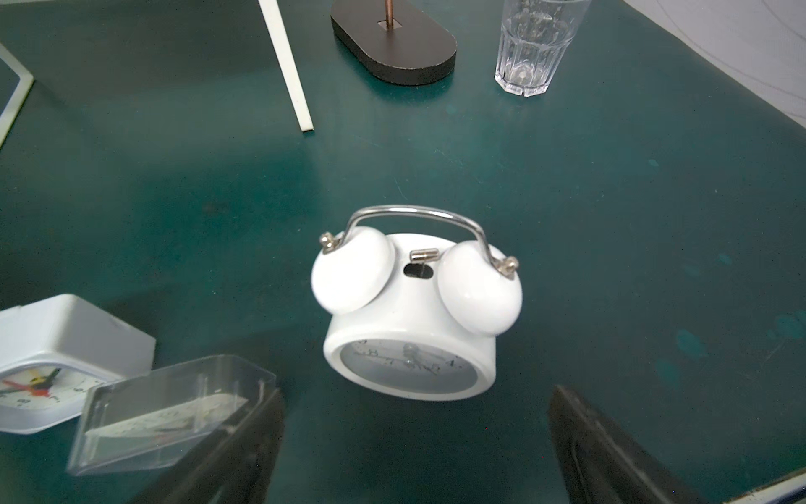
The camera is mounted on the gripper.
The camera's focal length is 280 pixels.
> If a rail moved the gripper sideways until it reached the white square clock at (x=71, y=349), would it carry the gripper left or right in the camera image?
left
> To approach the round white twin-bell alarm clock at (x=421, y=296) from the side facing the white square clock at (x=71, y=349), do I come in from the left or right, in the camera view?
left
